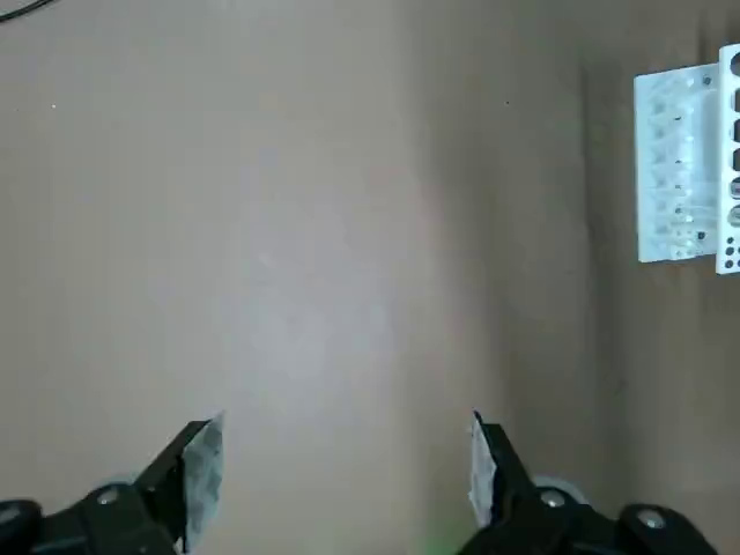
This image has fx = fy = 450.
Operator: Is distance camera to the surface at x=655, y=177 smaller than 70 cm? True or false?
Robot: true
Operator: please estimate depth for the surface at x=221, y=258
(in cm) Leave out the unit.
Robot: 57.4
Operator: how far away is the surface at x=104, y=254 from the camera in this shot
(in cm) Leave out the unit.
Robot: 57.7
